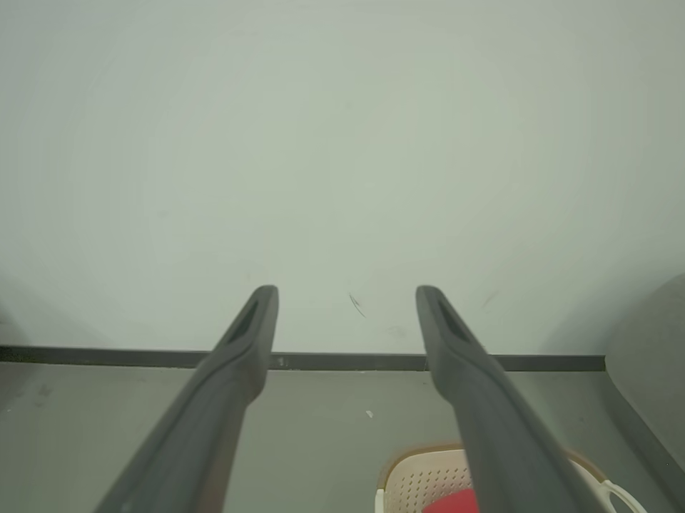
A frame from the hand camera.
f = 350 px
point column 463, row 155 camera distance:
20.7 in
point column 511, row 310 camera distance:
26.5 in
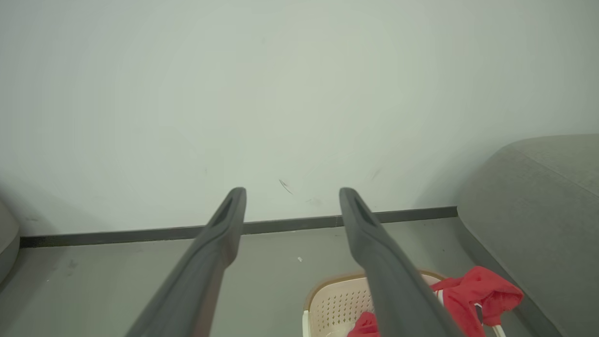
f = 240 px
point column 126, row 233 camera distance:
26.8 in
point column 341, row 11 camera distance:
17.3 in
